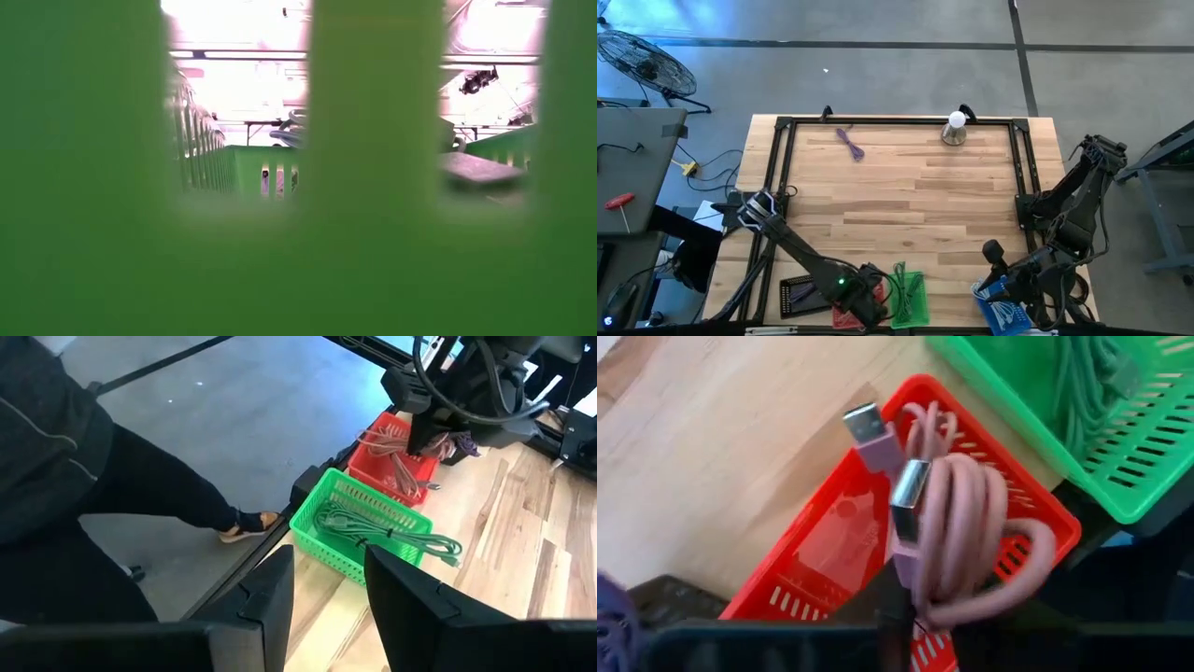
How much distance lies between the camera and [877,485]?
17.7 cm

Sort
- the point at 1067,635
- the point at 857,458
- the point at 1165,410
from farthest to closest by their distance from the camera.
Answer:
the point at 1165,410, the point at 857,458, the point at 1067,635

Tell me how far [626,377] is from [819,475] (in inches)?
4.08

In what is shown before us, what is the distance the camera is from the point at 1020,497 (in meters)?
0.144

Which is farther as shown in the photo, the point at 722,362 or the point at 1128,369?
the point at 1128,369

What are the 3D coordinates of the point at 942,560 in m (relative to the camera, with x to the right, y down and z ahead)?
(0.010, 0.012, 0.066)

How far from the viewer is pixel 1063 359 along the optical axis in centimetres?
16.8

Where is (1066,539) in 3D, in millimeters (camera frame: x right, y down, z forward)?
(83, 16, 147)

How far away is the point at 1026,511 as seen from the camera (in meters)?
0.151

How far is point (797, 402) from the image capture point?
16.4cm

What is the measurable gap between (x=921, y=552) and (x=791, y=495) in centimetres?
13.4

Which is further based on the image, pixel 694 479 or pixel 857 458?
pixel 694 479

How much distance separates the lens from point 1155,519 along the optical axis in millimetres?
158

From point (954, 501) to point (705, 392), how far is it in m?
0.156

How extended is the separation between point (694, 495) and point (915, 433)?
0.447 feet

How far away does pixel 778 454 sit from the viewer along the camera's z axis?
171 mm

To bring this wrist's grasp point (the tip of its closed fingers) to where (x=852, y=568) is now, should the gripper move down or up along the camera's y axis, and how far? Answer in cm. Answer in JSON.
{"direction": "down", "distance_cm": 2.0}

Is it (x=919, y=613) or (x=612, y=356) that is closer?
(x=919, y=613)

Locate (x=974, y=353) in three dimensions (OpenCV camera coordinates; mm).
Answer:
(29, -59, 116)

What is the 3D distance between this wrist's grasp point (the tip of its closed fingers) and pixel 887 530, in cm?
8.0

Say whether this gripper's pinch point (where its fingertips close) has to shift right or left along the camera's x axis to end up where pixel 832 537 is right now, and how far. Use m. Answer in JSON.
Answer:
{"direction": "left", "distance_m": 0.050}

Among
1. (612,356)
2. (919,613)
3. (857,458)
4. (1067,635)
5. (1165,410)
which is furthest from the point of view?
(1165,410)

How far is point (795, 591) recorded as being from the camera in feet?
0.536

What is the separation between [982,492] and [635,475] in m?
0.189

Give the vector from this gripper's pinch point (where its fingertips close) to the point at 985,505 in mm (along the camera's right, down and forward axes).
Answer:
(9, -19, -43)

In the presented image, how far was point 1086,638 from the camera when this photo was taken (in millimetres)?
35

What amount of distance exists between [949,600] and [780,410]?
5.59 inches
